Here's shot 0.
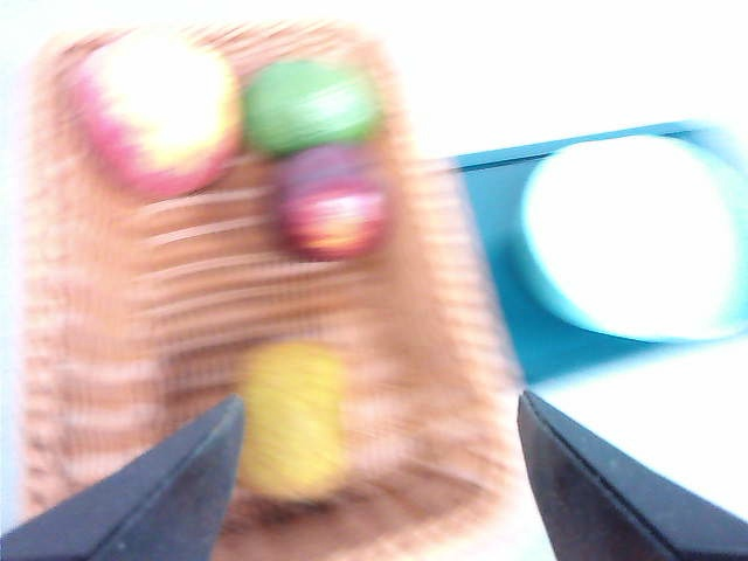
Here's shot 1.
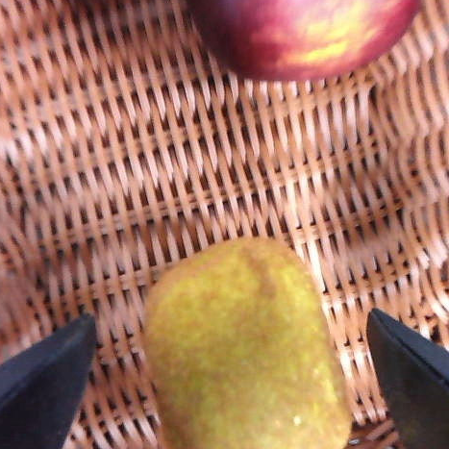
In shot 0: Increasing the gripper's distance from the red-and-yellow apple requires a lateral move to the right.
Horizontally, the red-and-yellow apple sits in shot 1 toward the right.
